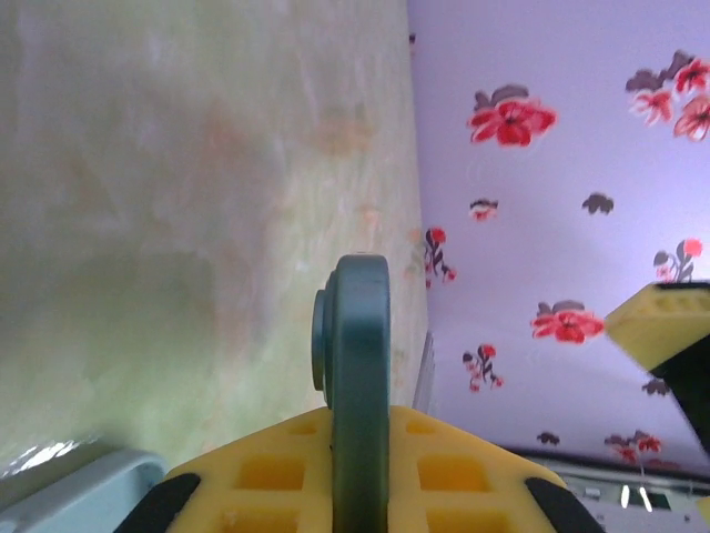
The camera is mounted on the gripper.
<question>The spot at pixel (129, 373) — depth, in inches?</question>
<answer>It's roughly 4.8 inches from the lens.</answer>
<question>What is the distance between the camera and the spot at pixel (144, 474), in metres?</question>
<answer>Around 0.121 metres.</answer>
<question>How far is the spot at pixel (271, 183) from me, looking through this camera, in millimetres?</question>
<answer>203 millimetres from the camera.</answer>
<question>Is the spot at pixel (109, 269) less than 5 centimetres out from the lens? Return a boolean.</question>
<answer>False</answer>
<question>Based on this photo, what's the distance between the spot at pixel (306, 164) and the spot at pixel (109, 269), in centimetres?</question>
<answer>Straight line: 14.7 centimetres.</answer>
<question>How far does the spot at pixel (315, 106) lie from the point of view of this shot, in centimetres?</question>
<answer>25.8 centimetres.</answer>
